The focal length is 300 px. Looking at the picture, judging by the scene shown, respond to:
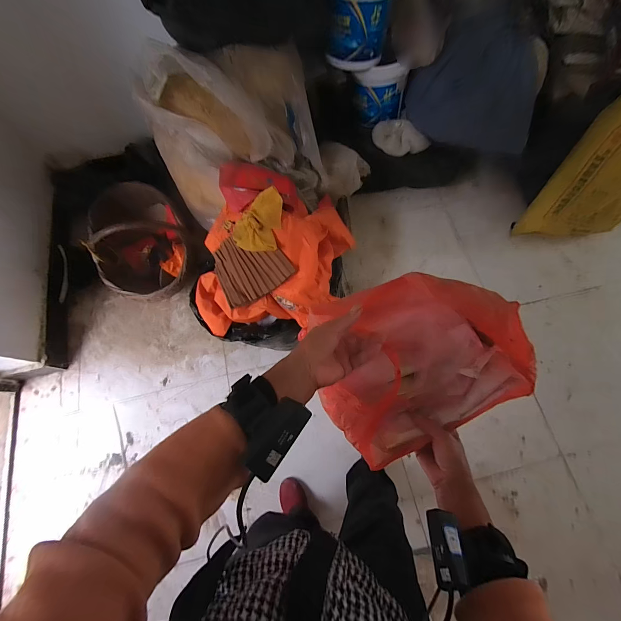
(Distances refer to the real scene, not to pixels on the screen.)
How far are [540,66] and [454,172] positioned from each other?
414mm

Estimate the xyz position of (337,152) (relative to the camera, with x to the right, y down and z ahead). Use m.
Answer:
(0.100, -0.588, 1.098)

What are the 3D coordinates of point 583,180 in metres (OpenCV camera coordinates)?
(1.012, -0.480, 1.094)

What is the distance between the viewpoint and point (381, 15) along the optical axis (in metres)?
0.94

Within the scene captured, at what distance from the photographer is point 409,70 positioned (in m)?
1.10

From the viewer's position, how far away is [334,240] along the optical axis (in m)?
1.04

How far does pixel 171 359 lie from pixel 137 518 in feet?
3.48

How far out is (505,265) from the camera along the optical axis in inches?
51.06

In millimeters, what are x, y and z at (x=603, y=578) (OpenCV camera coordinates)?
(950, 871, 957)

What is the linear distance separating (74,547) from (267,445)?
13.6cm

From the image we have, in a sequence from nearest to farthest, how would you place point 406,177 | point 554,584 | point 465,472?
1. point 465,472
2. point 554,584
3. point 406,177

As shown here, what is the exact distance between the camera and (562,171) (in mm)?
1169

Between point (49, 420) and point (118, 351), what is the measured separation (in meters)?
0.31

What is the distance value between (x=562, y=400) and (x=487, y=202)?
2.908 feet

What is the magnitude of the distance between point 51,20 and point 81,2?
0.18 metres

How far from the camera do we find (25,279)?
1.12m

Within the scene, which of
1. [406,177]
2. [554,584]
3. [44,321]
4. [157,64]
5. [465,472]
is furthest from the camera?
[406,177]

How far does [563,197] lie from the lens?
1.15 m

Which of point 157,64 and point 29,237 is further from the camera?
point 29,237

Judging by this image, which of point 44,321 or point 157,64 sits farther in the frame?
point 44,321

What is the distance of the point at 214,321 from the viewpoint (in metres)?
0.93

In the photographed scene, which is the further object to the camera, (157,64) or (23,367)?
(23,367)

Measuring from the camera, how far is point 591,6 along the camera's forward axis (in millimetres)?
923
